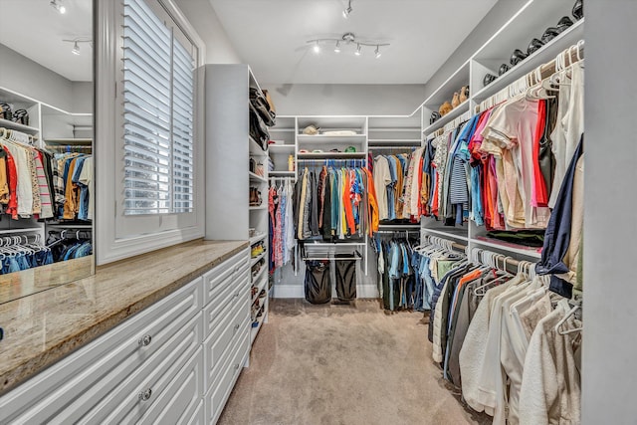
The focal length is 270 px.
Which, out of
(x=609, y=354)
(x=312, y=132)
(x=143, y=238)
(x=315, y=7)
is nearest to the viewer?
(x=609, y=354)

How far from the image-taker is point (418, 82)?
3316 millimetres

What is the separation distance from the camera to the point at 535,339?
3.55ft

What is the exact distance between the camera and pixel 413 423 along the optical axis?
146 centimetres

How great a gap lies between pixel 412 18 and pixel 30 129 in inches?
101

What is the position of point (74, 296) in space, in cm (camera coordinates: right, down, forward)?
(-75, 26, 81)

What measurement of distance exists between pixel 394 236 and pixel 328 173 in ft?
3.64

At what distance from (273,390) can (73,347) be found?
145 cm

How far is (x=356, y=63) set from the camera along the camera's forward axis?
2.87m

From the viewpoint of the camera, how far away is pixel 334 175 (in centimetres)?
290

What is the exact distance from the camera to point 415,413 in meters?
1.52

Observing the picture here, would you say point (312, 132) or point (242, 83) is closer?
point (242, 83)

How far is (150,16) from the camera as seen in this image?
146cm

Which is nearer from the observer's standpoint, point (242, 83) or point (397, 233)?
point (242, 83)

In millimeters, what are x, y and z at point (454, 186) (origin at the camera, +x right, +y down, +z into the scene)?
(954, -182, 1861)

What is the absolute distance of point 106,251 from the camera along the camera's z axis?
1174mm

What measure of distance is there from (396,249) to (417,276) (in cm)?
34

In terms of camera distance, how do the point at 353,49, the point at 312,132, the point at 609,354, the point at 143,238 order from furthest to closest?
1. the point at 312,132
2. the point at 353,49
3. the point at 143,238
4. the point at 609,354

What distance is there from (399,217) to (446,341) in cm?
145

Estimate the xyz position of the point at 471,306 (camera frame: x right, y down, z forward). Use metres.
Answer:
(0.89, 0.55, 1.55)

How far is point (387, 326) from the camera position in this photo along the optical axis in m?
2.56

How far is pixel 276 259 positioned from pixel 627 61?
2698 millimetres

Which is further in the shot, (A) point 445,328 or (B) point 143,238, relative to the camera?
(A) point 445,328
